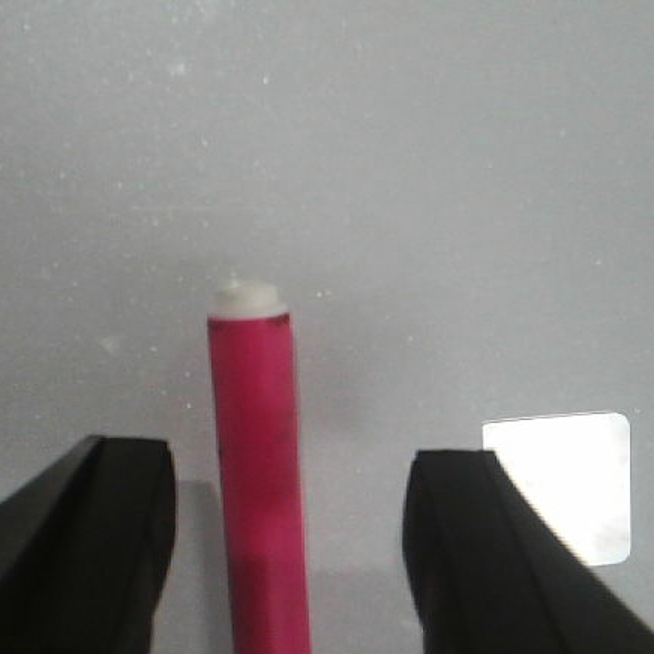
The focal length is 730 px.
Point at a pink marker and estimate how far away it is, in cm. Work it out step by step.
Position in the image: (249, 326)
Endpoints: (224, 503), (302, 499)
Apparent size = √((302 - 224)² + (503 - 499)²) = 78 px
Actual size ≈ 1.5 cm
Distance from the camera = focal length · actual size / apparent size = 730 · 1.5 / 78 = 14.0 cm
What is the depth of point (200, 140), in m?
0.144
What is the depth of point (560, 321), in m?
0.153
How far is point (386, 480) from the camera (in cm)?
15.4
